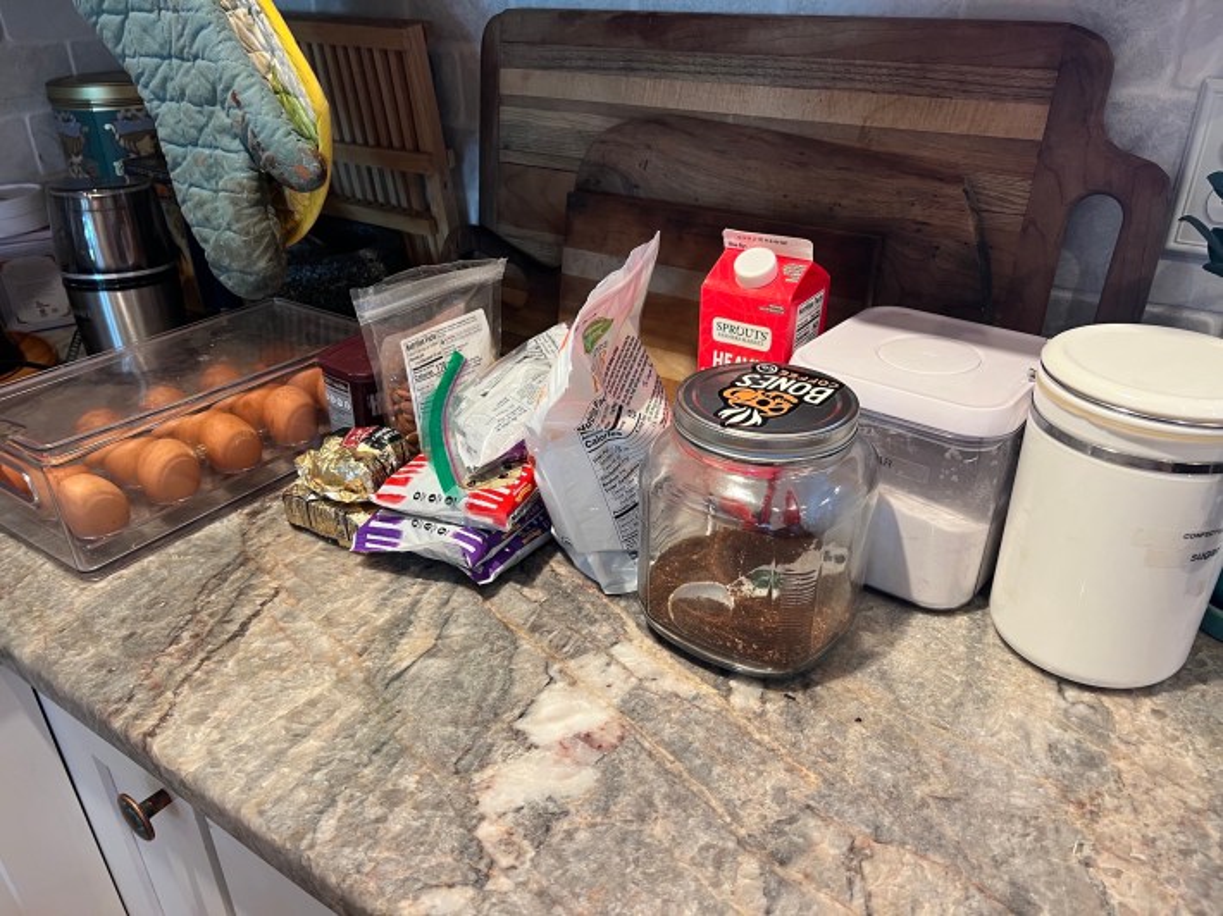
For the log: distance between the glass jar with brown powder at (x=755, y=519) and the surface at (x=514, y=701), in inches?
Around 7.0 inches
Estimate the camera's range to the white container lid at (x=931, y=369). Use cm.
Around 81.1 centimeters
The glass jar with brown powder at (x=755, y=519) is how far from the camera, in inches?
Around 30.8 inches
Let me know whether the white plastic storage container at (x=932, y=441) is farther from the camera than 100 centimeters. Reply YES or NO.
NO
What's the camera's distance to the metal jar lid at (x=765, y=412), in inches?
Around 29.4 inches
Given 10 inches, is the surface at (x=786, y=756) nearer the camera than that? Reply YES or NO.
NO
